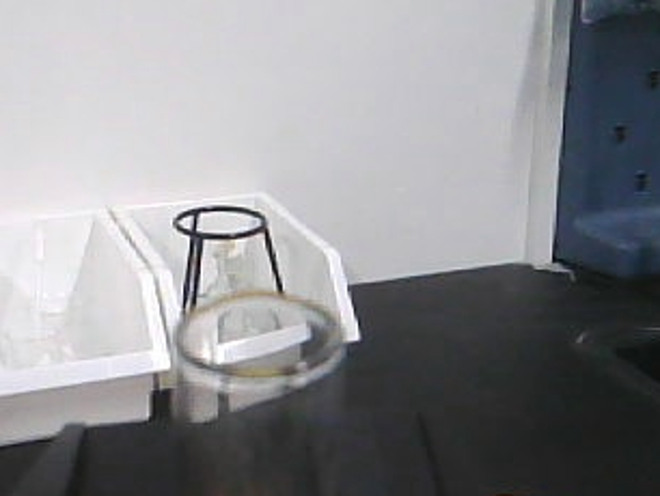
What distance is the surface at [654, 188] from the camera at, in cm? 120.9 cm
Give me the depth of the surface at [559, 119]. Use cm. 114.5 cm
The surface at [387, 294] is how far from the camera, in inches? 43.3 in
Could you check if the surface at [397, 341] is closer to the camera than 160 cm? yes
